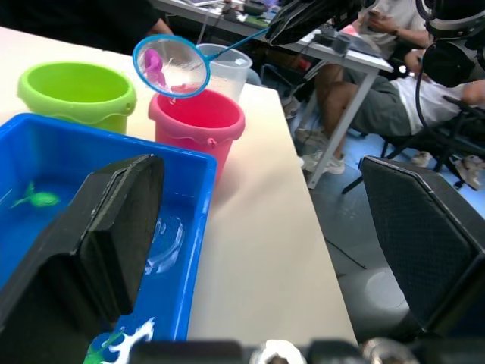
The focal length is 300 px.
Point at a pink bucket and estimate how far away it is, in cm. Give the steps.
Position in the image: (201, 129)
Endpoints: (150, 101), (231, 143)
Size in the image = sqrt((231 - 150)**2 + (143 - 101)**2) = 91 px
Real size ~ 9.7 cm
Depth = focal length * real size / size in the image = 300 * 9.7 / 91 = 32.0 cm
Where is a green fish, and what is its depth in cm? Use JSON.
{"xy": [41, 199], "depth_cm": 28.1}
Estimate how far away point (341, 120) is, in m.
1.27
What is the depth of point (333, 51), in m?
1.03
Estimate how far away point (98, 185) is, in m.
0.07
